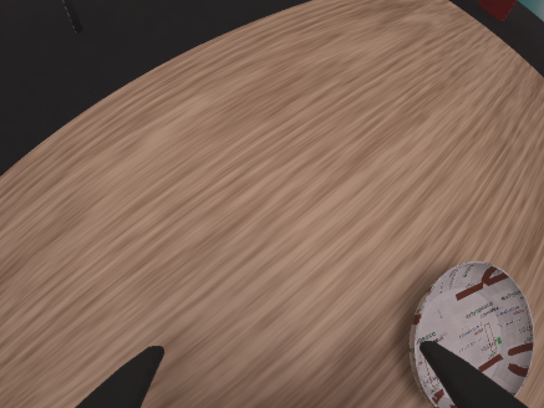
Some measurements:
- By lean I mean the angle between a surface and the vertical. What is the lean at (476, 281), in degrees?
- about 38 degrees
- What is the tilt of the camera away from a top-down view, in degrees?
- about 26 degrees
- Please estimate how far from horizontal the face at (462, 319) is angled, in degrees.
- about 0 degrees
